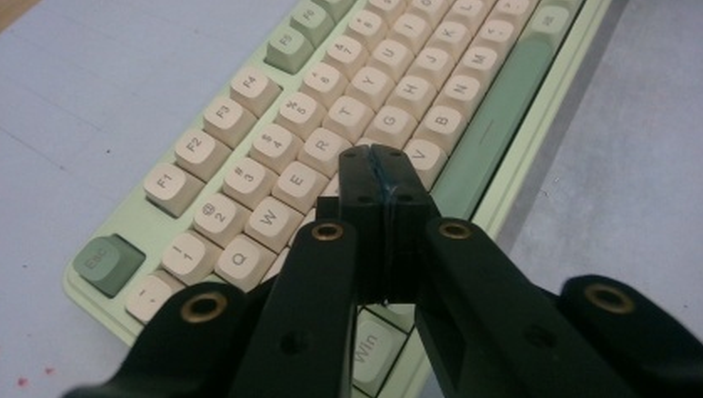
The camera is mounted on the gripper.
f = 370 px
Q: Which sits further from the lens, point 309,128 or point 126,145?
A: point 126,145
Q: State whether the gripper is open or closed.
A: Closed
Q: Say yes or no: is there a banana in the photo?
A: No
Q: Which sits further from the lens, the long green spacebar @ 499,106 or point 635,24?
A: point 635,24
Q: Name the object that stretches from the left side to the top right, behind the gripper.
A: A computer keyboard
